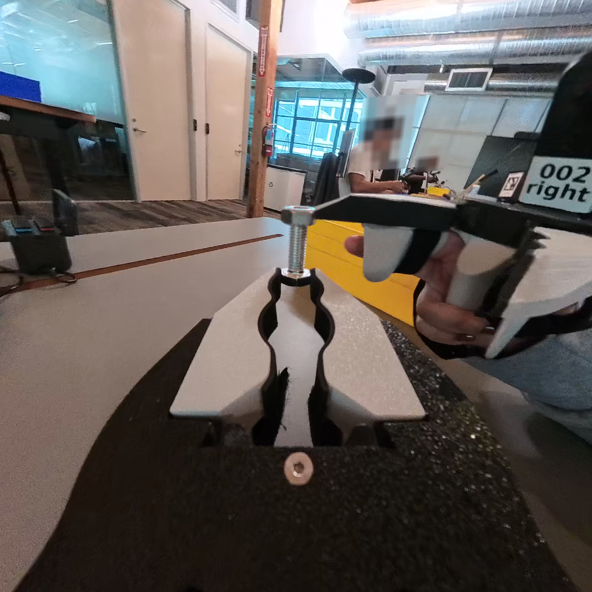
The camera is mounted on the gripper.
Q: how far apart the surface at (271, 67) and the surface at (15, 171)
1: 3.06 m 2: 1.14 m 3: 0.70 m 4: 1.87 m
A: 1
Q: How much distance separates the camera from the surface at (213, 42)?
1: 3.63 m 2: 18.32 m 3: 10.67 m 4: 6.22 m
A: 1
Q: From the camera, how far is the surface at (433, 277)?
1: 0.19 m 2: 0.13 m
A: 1
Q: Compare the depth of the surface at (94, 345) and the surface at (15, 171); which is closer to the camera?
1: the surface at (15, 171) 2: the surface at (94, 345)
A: 2
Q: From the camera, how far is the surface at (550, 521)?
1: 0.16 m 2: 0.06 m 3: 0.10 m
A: 1
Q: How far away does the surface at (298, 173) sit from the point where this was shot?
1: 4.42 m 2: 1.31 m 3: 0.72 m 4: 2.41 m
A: 1
